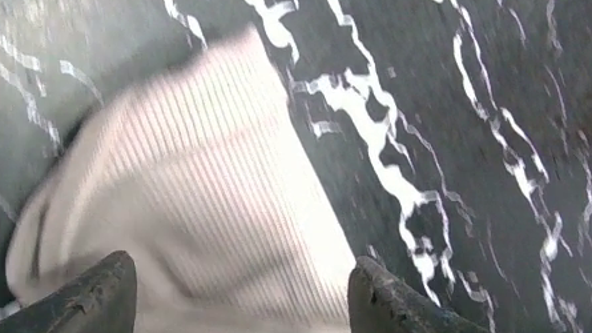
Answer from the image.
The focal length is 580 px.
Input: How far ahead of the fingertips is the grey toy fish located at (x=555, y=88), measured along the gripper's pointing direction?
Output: I can't find the grey toy fish in this picture.
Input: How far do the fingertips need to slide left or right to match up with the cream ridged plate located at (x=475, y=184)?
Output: This image doesn't seem to have a cream ridged plate in it.
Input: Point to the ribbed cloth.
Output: (x=214, y=232)
